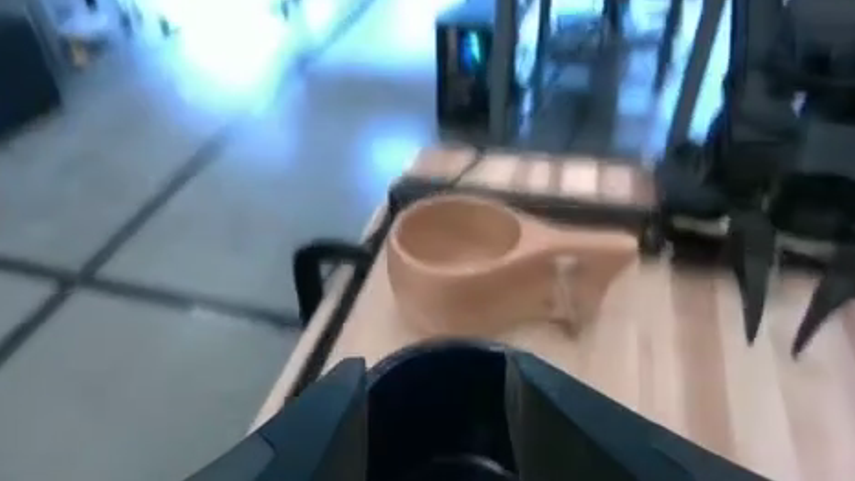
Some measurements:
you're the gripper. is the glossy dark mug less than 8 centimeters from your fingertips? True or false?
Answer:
false
